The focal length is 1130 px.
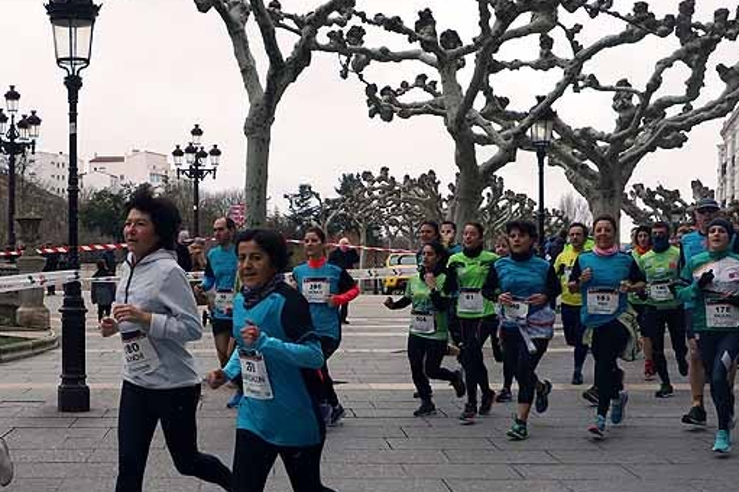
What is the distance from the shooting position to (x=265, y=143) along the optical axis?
1889 centimetres

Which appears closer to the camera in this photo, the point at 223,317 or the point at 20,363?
the point at 223,317

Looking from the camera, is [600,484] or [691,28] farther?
[691,28]

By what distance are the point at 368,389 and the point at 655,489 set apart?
18.7 feet

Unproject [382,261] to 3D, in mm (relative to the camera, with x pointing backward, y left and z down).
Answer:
(-51375, -561, 708)

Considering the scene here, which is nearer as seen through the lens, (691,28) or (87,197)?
(691,28)

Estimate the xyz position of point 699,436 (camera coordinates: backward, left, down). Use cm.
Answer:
(-966, -275, 160)

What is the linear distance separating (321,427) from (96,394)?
773 cm

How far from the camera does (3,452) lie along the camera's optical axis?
21.7 ft

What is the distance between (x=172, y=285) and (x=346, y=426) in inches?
207

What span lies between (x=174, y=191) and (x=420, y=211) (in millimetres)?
13824

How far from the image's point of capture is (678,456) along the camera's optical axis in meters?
8.67

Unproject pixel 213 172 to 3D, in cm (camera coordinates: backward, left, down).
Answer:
(-4005, 557, -260)

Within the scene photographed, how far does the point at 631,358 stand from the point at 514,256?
731cm

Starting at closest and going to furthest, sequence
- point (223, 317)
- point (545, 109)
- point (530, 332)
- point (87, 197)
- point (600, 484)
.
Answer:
point (600, 484) → point (530, 332) → point (223, 317) → point (545, 109) → point (87, 197)

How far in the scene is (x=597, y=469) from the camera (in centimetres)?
809

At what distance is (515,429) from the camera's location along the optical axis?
30.6 ft

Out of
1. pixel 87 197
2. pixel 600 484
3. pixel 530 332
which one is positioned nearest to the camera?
pixel 600 484

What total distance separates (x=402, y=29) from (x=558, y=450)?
17023 millimetres

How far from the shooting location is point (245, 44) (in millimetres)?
18600

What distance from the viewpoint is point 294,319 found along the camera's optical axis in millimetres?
4662

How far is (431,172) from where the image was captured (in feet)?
202

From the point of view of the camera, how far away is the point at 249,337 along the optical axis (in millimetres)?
4529
